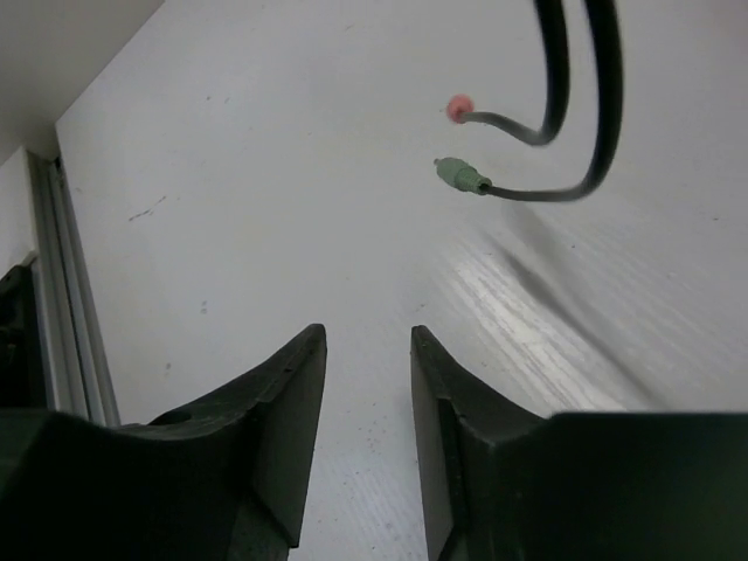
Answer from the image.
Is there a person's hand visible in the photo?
No, there is no hand in view.
The pink plug at 459,108 is how far from the camera? Measure in centimeters.
24.1
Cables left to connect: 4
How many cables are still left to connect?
4 cables
Is the pink plug at 459,108 within 3 cm of the gripper's line of approach? True or false?
False
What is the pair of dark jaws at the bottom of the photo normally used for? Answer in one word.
Gripping
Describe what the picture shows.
An open dark two-finger gripper faces a scuffed pale surface, with two dark cables hanging in from the top, one ending in a green tip and the other in a pinkish-red one.
